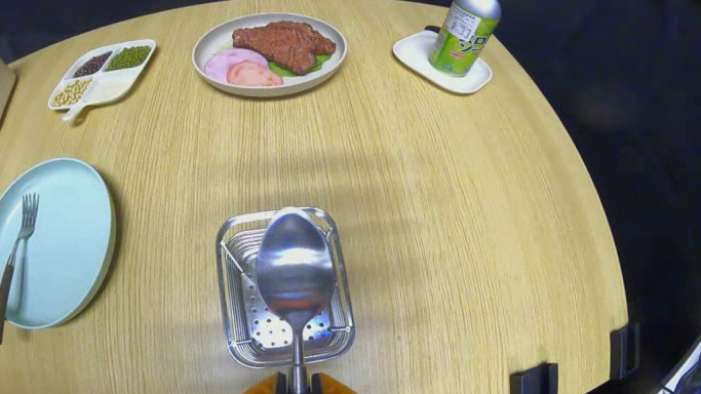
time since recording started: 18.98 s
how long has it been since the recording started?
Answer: it's been 18.98 s since the recording started.
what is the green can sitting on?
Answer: it's sitting on a small white dish.
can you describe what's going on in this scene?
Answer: a gripper is holding a large metal spoon over a metal basket with a perforated bottom on a light wood table. around it are a pale blue plate with a fork, a white divided dish of beans, a bowl with meat and sliced toppings, and a green and silver can on a small white dish. the area beyond the table is mostly dark.
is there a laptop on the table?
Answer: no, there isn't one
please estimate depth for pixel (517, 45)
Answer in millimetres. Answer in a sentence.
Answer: Relative to the camera, pixel (517, 45) sits at a depth of 646 millimetres.
